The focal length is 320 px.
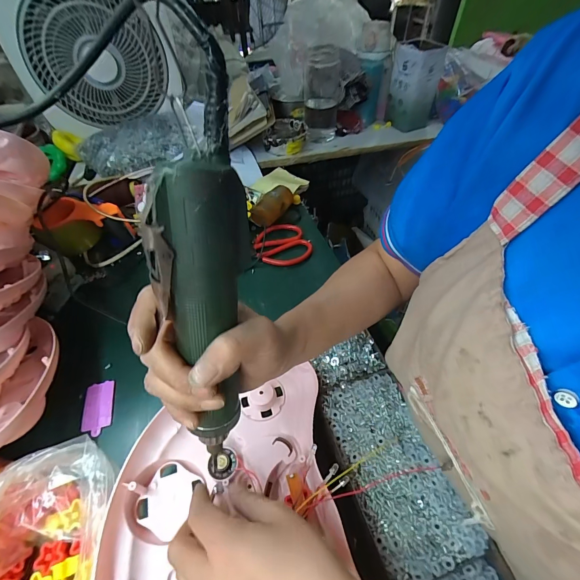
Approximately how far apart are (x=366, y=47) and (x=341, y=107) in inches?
6.07

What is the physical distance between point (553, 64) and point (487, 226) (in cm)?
9.4

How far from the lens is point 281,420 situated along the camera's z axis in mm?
362

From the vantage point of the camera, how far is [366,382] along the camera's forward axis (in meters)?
0.38

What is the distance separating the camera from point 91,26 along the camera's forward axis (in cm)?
64.7

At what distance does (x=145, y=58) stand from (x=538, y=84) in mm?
803

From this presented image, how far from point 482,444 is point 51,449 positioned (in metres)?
0.37

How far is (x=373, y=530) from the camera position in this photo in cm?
29.6

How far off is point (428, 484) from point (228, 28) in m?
2.89

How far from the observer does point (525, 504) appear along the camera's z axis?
0.18 metres

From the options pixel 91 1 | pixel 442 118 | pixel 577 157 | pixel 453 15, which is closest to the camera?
pixel 577 157

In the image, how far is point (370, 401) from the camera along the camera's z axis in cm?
36.8

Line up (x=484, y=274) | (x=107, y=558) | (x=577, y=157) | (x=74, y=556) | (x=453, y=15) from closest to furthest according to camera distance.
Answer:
(x=577, y=157)
(x=484, y=274)
(x=107, y=558)
(x=74, y=556)
(x=453, y=15)

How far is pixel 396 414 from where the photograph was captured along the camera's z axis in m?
0.36

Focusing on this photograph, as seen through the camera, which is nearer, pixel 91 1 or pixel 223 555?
pixel 223 555

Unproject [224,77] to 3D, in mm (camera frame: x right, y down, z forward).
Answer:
(-31, -100, 149)

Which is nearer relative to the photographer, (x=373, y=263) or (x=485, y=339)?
(x=485, y=339)

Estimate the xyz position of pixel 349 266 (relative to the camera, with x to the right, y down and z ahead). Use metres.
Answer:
(0.071, -0.028, 0.378)

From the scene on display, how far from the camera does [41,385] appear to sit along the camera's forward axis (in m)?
0.36

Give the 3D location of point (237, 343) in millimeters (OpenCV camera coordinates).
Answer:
(-31, 31, 186)

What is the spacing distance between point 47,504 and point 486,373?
0.42 m

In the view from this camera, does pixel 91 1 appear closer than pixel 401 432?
No

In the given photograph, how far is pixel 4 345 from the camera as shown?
0.37 m
